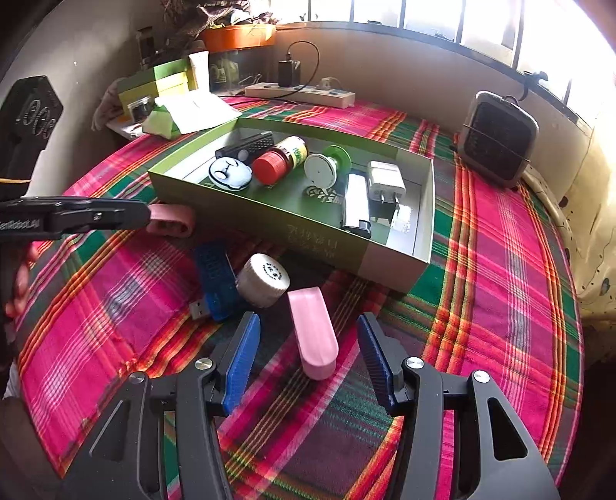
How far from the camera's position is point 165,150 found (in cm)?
28.5

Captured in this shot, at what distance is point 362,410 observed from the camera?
0.340ft

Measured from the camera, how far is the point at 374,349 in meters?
0.088

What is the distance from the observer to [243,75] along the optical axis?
0.537 m

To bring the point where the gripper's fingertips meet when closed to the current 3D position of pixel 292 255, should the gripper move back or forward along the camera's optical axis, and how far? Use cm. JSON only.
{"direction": "forward", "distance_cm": 3.7}

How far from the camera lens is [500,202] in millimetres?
237

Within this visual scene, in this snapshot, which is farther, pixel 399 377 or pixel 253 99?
pixel 253 99

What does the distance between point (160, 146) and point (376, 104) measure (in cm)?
46.7

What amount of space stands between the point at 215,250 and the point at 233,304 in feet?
0.138

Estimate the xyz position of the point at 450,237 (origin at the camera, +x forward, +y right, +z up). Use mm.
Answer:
(186, 130, 19)

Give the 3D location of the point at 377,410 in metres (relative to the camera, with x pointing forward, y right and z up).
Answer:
(0.103, 0.038, -0.082)

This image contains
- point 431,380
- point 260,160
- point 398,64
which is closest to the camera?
point 431,380

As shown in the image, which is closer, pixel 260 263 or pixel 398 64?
pixel 260 263

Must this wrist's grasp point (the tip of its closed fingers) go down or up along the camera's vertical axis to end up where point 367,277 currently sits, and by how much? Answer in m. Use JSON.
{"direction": "up", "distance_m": 0.024}

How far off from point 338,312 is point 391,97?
1.849 ft

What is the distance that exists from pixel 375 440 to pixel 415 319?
0.079 m

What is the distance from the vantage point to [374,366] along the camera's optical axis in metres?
0.085

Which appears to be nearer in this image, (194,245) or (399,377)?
(399,377)

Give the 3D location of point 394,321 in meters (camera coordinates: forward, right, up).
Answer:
(0.137, 0.054, -0.039)

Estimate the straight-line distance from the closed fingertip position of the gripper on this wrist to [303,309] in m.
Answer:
0.018

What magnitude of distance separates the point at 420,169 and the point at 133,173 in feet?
1.190

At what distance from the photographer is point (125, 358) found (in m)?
0.110

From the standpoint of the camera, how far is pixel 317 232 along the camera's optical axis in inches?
5.55

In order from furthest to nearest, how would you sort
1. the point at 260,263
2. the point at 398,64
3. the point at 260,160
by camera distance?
the point at 398,64, the point at 260,160, the point at 260,263

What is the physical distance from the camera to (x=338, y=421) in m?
0.100

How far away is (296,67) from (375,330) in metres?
0.556

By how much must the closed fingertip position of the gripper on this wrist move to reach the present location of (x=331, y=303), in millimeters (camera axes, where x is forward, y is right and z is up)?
(15, 14, 8)
